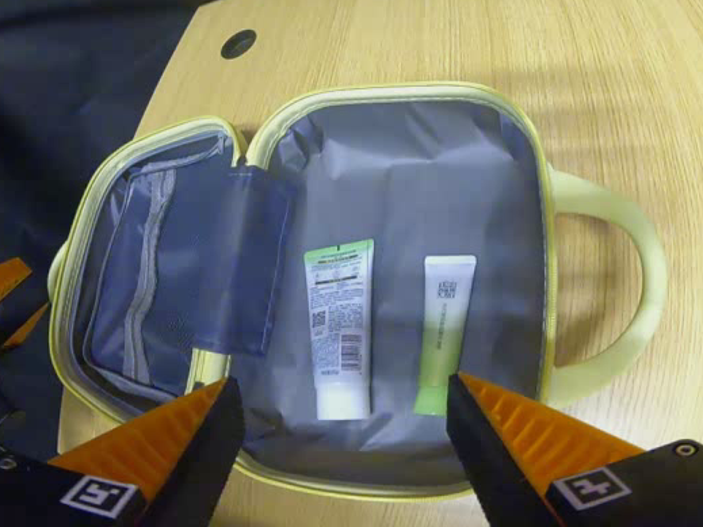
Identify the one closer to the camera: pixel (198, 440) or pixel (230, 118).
pixel (198, 440)
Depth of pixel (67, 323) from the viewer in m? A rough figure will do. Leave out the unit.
0.35
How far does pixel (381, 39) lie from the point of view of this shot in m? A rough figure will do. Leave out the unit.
0.39
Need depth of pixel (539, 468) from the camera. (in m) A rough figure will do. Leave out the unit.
0.09
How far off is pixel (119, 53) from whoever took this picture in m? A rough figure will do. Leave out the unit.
0.58
